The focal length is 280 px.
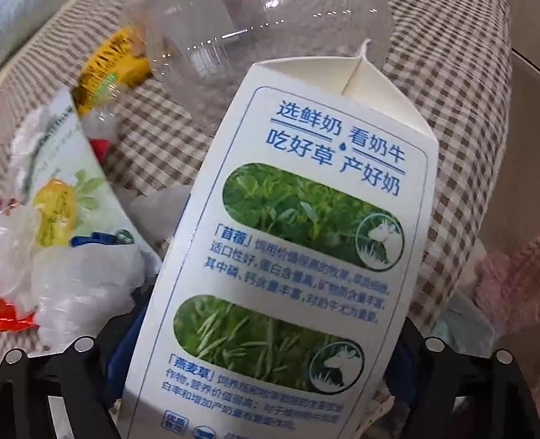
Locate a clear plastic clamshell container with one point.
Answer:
[258,17]

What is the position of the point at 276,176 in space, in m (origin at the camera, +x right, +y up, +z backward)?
(0.002, 0.012, -0.080)

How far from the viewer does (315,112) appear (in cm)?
8.4

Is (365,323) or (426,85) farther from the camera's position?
(426,85)

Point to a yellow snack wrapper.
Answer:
[114, 66]

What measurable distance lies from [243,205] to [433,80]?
0.205 m

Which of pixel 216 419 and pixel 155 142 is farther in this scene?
pixel 155 142

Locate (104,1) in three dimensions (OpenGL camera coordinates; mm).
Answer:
(-306, 413, -327)

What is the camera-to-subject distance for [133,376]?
0.065m

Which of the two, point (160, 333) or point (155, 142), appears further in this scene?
point (155, 142)

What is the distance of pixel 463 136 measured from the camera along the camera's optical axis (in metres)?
0.157

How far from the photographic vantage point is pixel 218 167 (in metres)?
0.080

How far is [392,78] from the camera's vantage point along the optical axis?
0.594ft

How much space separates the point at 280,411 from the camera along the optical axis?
65 mm

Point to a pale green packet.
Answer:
(74, 165)

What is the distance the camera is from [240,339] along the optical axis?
0.070 m

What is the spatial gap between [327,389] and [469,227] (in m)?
0.135

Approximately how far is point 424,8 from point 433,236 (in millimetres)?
278

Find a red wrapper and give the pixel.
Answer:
(0, 313)

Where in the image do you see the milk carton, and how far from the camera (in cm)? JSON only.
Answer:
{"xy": [285, 255], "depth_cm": 7.6}

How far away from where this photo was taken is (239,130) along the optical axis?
0.083 metres

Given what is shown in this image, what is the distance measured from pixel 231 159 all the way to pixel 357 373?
0.074 m
